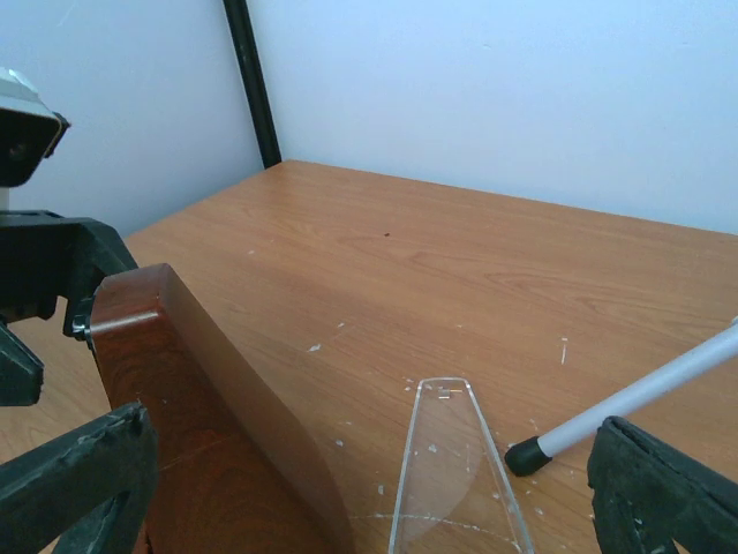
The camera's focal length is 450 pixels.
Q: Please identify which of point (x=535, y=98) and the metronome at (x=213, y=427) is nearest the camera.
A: The metronome at (x=213, y=427)
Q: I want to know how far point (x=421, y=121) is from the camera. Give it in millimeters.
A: Roughly 680 mm
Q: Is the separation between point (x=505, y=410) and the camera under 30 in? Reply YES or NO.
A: YES
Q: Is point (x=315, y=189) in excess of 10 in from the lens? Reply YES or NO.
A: YES
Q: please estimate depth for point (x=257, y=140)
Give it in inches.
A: Roughly 35.7 in
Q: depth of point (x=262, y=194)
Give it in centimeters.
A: Roughly 75.4 cm
